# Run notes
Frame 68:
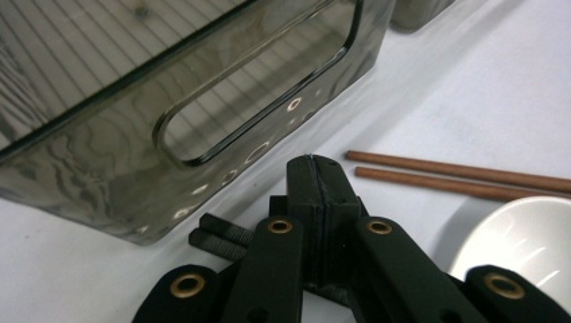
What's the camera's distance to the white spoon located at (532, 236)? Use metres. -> 0.105 m
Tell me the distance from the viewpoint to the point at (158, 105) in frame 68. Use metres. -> 0.070 m
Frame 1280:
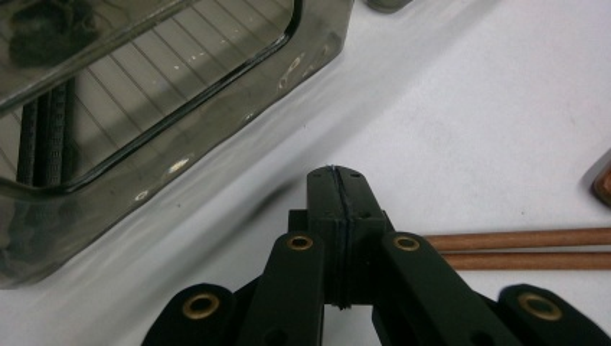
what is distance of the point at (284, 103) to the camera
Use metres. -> 0.130 m
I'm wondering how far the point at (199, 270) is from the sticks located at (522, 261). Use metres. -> 0.113 m
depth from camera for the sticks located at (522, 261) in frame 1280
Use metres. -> 0.110 m
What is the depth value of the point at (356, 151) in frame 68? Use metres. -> 0.136 m
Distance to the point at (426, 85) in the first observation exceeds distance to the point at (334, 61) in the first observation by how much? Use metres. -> 0.034 m
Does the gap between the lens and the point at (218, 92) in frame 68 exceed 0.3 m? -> no
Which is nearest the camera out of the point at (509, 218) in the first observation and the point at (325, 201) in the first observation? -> the point at (325, 201) in the first observation
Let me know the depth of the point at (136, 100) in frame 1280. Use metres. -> 0.125 m
